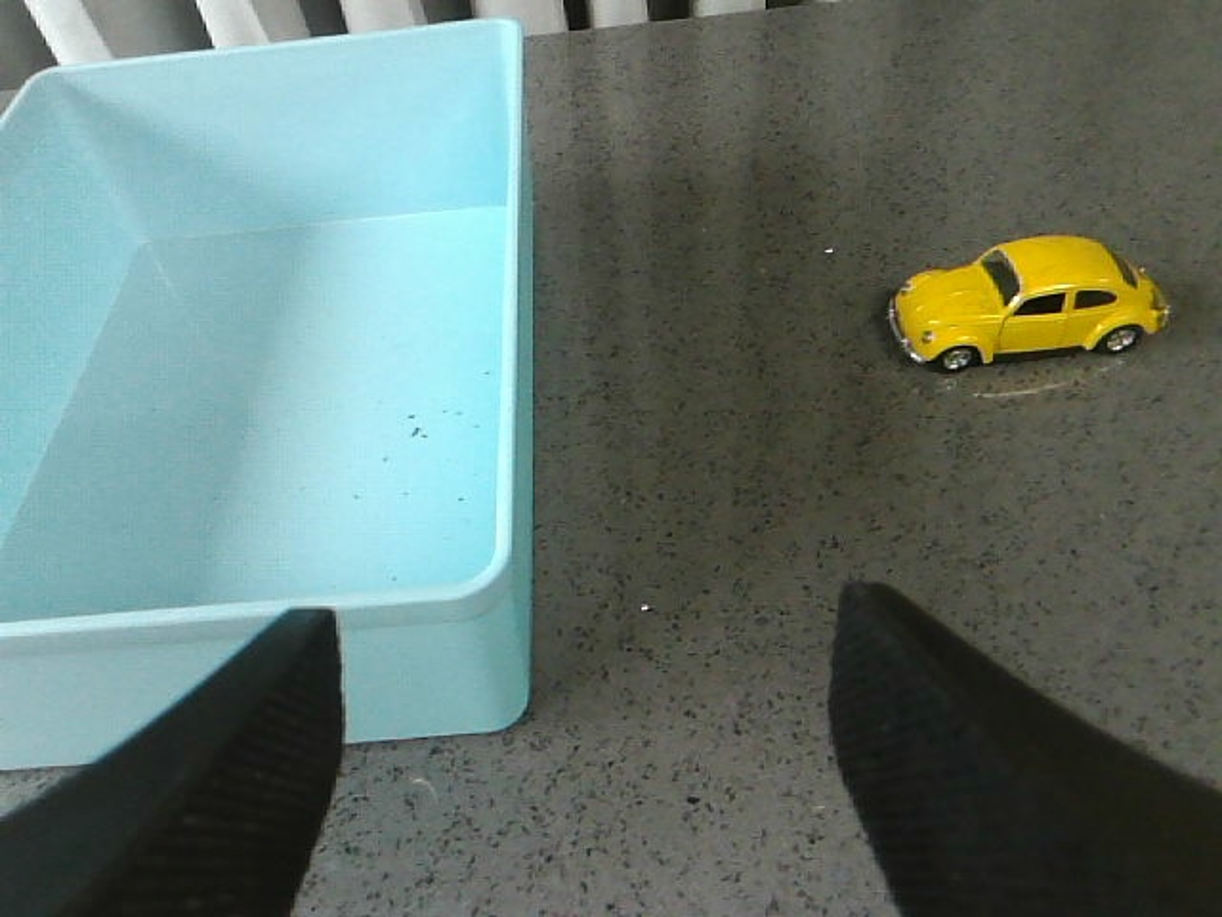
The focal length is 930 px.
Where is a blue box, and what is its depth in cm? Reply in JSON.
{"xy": [264, 247], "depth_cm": 51.7}
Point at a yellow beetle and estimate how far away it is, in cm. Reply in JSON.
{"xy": [1045, 291], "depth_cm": 38.5}
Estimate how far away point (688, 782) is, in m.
0.301
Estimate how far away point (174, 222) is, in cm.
52.4
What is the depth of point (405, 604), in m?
0.240
